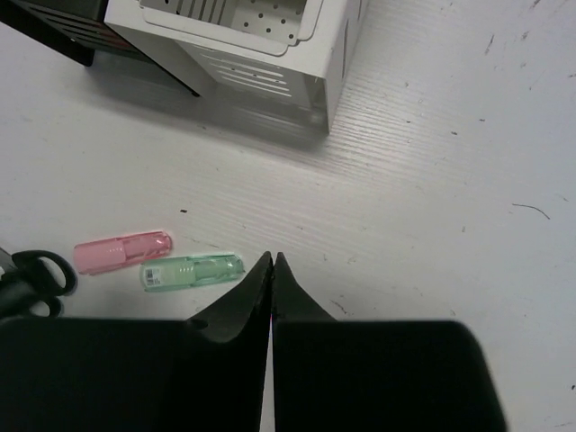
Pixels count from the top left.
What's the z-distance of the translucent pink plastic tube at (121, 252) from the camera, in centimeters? 29.4cm.
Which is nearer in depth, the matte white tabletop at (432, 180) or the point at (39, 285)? The matte white tabletop at (432, 180).
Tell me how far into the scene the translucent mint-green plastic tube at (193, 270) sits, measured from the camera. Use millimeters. 286mm.
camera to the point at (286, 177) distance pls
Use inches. 11.2in.
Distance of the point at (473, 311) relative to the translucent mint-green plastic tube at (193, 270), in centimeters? 22.4cm.
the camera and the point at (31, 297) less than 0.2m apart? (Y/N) N.
